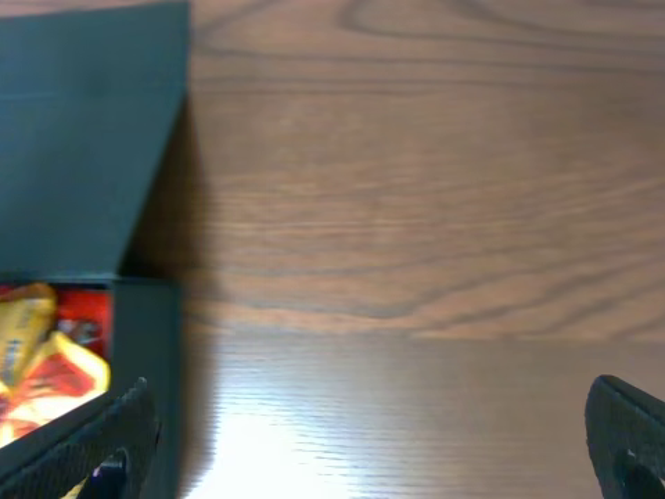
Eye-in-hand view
Camera distance of the spot at pixel [286, 398] in mm?
349mm.
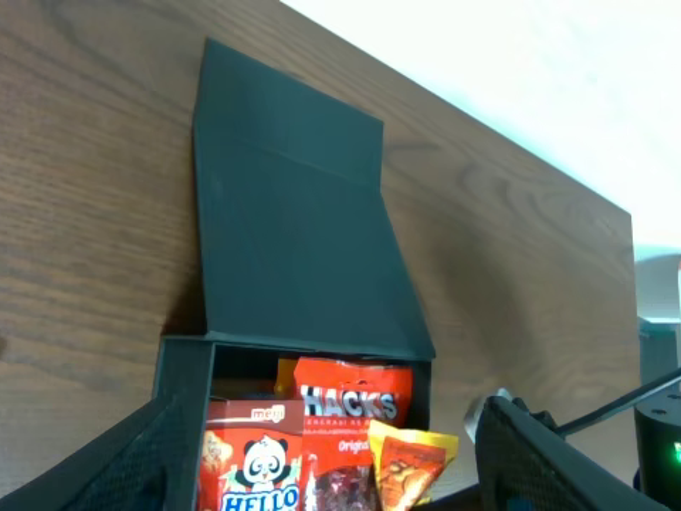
Camera distance of the spot at pixel [348, 301] in mm?
349mm.
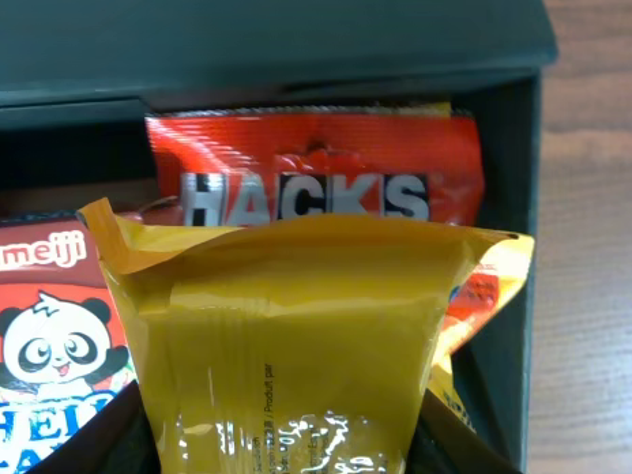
Camera distance of the spot at pixel [26, 303] in mm?
118mm.
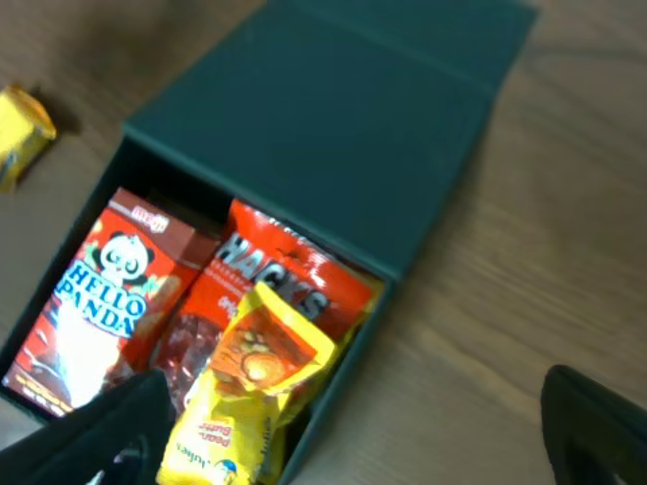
Camera distance of the spot at pixel [92, 151] in mm?
377mm.
